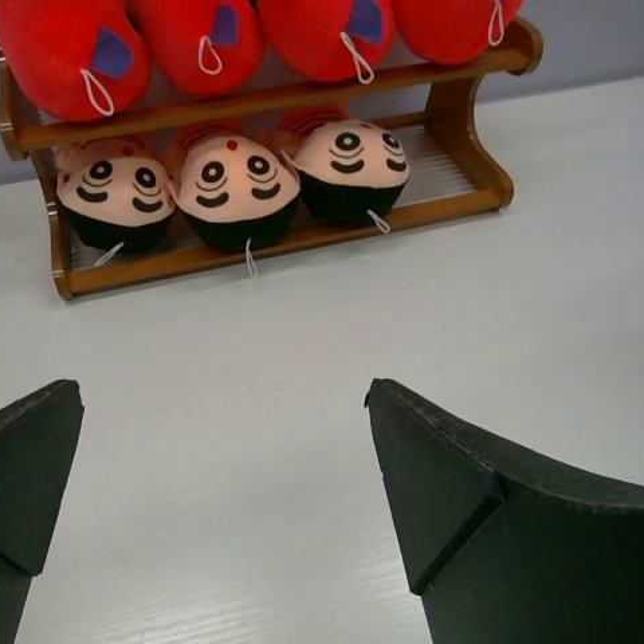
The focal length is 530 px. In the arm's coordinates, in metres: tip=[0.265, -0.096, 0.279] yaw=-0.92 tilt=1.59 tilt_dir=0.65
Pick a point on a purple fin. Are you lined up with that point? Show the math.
Purple fin: at (112, 54)
Spot straight below the gripper: (253, 607)
Error right in the picture ≈ -0.094 m
Error up in the picture ≈ 0.315 m
Picture right, in the arm's axes = (cos(yaw), sin(yaw)) = (cos(-0.92), sin(-0.92)) = (0.606, -0.796)
Picture up, in the arm's axes = (-sin(yaw), cos(yaw)) = (0.796, 0.606)
Move = error right × picture right + error up × picture up = -0.094 × (0.606, -0.796) + 0.315 × (0.796, 0.606) = (0.194, 0.266) m
New position = tip + move = (0.265, -0.096) + (0.194, 0.266) = (0.459, 0.170) m
Length of the move = √(0.194² + 0.266²) = 0.329 m
Lined up (within 0.02 m)? 0.329 ≥ 0.02, so no
